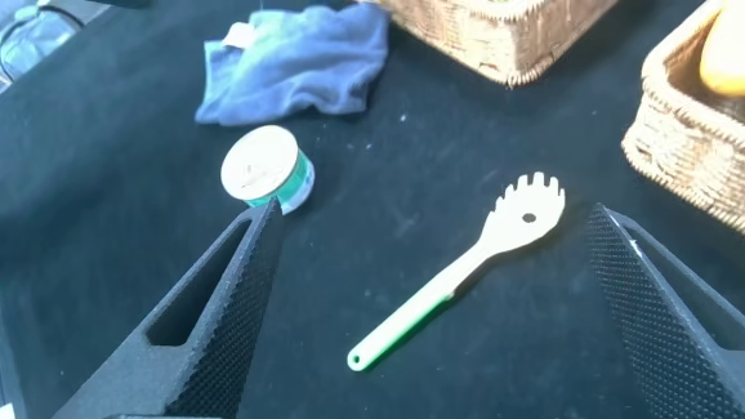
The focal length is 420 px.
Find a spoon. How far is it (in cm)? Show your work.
Position in the image: (459, 279)
Edge pixels: (378, 359), (557, 180)
Span in pixels = √((557 - 378)² + (359 - 180)²) = 253 px
Physical span ≈ 16.5 cm
Depth = focal length × physical span / span in pixels = 420 × 16.5 / 253 = 27.4 cm
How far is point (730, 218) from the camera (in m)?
0.239
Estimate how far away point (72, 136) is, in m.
0.470
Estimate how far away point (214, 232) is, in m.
0.354
